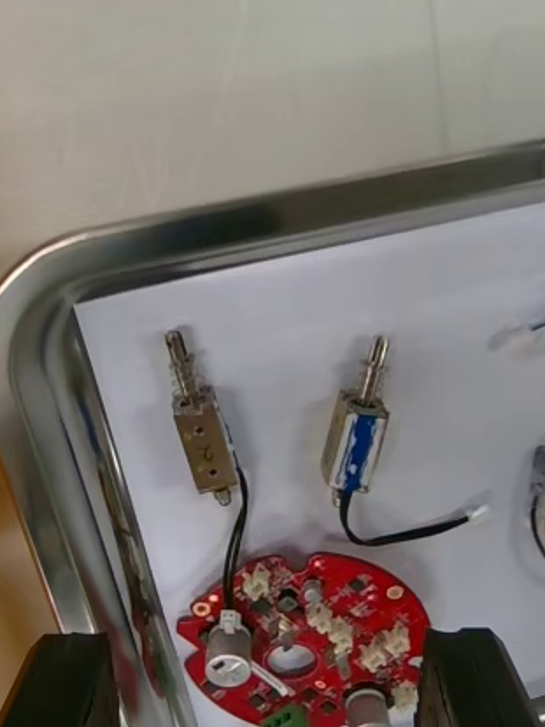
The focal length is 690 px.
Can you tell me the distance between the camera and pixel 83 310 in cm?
20.7

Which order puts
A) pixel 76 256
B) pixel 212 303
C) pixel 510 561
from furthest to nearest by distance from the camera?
pixel 510 561 → pixel 212 303 → pixel 76 256

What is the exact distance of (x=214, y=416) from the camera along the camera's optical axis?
212 millimetres

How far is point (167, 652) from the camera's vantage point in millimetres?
258

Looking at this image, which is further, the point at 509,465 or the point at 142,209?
the point at 509,465

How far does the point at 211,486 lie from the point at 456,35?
0.515 feet

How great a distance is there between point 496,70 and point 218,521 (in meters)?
0.173

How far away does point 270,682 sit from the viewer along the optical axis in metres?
0.265

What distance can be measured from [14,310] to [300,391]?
9.5 cm

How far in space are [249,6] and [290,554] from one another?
182 mm

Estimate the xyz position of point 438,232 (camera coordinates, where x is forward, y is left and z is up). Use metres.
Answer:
(0.220, -0.053, 0.042)

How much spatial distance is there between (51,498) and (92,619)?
0.045m

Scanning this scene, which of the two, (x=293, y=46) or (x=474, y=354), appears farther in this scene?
(x=474, y=354)

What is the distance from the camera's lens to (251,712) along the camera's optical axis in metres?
0.272

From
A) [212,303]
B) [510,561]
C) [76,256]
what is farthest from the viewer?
[510,561]

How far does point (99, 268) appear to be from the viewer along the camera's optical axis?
6.97 inches

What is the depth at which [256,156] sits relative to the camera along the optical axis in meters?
0.203

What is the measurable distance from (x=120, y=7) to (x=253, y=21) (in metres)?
0.037

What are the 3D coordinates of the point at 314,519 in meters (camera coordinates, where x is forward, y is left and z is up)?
(0.249, -0.015, -0.055)

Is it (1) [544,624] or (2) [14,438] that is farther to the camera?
(1) [544,624]

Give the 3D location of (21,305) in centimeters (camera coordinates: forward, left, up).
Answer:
(17.8, 6.5, 1.5)

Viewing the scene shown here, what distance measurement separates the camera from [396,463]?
24.7cm

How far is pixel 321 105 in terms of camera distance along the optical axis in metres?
0.202
